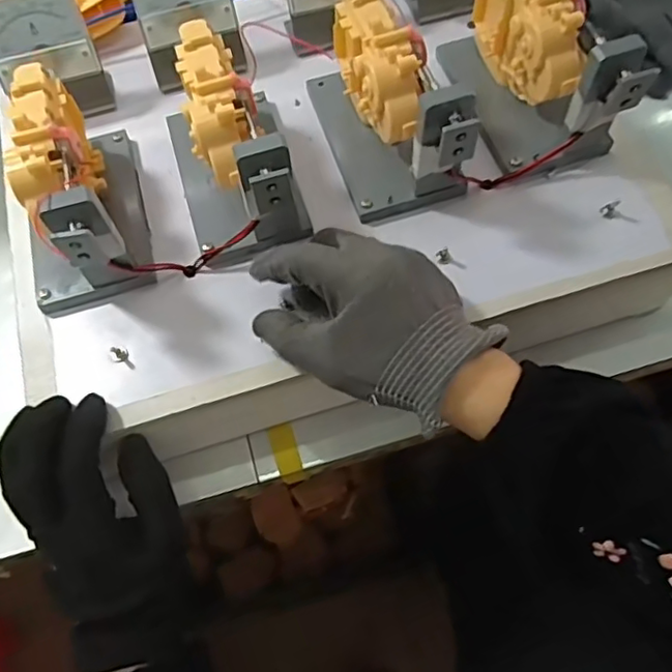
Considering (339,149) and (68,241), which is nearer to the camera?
(68,241)

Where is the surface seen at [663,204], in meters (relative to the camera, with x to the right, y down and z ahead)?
(0.199, -0.080, 0.389)

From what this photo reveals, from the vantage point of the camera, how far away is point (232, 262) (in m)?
0.376

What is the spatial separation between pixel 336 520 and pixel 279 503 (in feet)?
0.327

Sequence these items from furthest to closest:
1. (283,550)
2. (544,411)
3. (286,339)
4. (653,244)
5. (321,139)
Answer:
(283,550), (321,139), (653,244), (286,339), (544,411)

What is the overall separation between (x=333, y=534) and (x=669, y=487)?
79.2cm

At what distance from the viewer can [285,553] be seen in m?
1.055

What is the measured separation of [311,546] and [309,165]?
2.582 feet

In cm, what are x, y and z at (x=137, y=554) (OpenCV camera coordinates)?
(-10.5, 11.5, 33.2)

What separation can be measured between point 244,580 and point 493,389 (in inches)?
34.19

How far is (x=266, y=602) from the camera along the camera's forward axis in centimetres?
105.1

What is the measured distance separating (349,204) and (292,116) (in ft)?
0.285

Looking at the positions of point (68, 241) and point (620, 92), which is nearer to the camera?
point (68, 241)

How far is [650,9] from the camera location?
20.59 inches

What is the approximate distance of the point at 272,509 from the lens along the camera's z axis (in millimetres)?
1053

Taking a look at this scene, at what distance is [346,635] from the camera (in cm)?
104.1

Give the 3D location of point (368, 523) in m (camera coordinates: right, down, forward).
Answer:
(0.052, 0.311, 1.061)

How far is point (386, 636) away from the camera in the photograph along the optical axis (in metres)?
1.031

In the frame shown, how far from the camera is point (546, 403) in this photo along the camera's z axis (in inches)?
11.42

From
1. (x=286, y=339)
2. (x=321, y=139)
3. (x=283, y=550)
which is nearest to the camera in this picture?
(x=286, y=339)

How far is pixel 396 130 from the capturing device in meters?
0.348

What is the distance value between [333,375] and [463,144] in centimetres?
13.6
